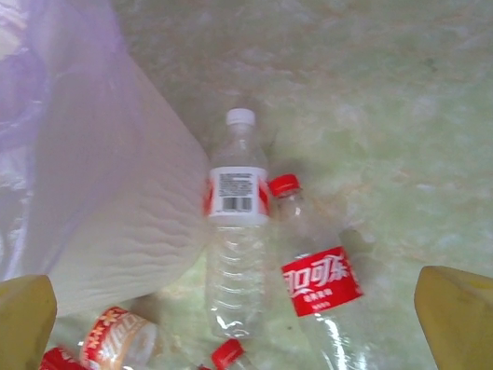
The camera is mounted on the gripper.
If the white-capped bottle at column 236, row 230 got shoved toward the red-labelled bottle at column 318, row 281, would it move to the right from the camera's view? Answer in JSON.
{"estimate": "yes"}
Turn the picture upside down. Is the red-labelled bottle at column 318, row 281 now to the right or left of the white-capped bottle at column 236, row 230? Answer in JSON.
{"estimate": "left"}
